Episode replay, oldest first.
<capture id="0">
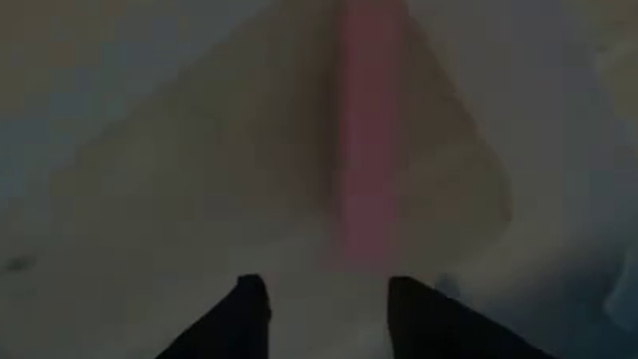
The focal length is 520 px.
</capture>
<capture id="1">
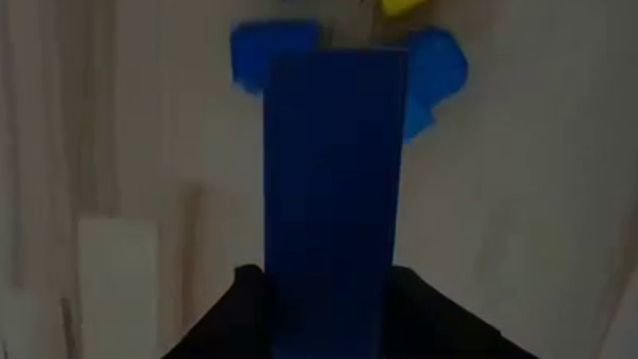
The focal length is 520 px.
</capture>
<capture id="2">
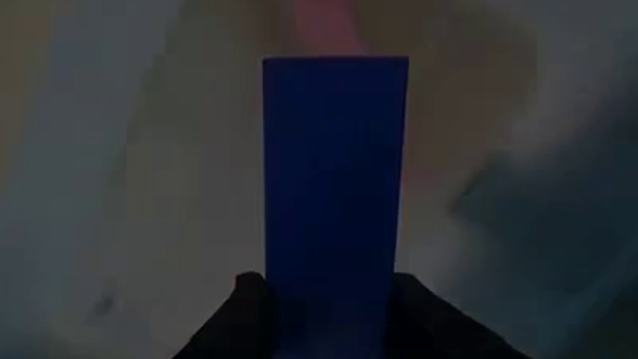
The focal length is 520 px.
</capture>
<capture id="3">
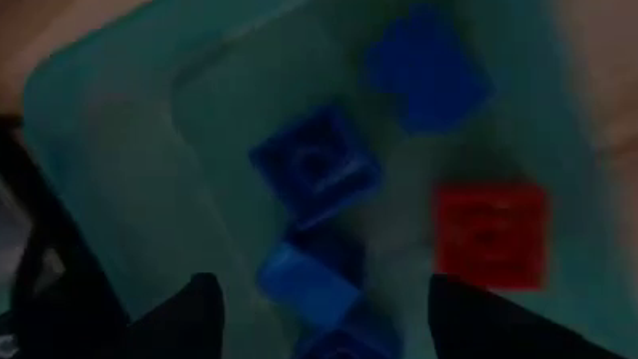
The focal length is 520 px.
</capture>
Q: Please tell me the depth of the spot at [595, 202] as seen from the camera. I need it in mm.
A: Somewhere near 186 millimetres.
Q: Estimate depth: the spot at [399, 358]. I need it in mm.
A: 194 millimetres.
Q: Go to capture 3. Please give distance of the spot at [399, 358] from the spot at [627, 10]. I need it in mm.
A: Estimated: 138 millimetres.
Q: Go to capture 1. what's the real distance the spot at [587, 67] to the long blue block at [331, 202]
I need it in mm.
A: Around 178 millimetres.
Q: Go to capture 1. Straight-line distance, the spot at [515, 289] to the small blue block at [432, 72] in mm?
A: The distance is about 126 millimetres.
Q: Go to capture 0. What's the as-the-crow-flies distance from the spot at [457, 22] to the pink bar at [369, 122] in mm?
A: ~43 millimetres
